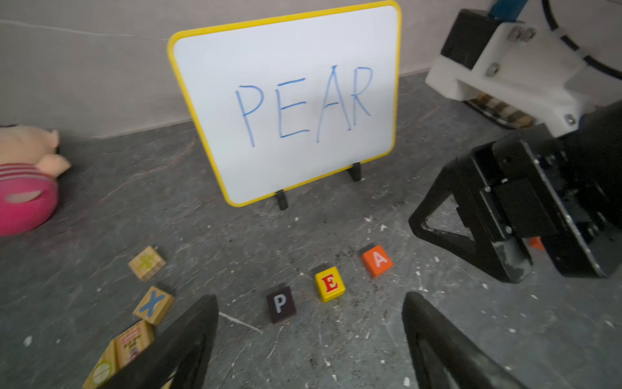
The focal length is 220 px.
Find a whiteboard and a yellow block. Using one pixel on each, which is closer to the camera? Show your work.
Whiteboard: at (288, 84), depth ≈ 28.6 cm
Yellow block: at (107, 368), depth ≈ 22.3 cm
Depths: 22.3 < 28.6
Closer: yellow block
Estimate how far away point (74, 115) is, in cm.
41.8
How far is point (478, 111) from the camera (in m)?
0.508
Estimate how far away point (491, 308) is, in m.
0.271
